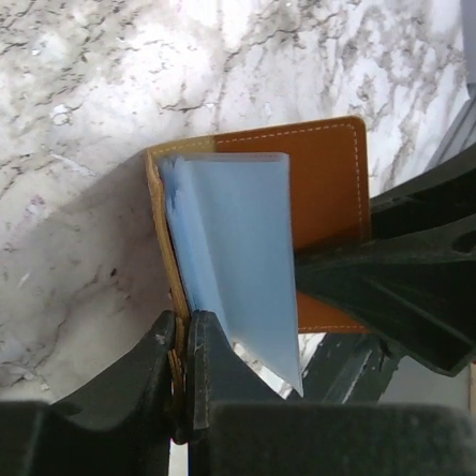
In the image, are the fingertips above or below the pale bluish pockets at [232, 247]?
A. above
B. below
B. below
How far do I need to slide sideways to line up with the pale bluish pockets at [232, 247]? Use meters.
0.015 meters right
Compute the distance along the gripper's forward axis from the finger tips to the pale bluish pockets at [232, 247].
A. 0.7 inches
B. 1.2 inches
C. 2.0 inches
A. 0.7 inches
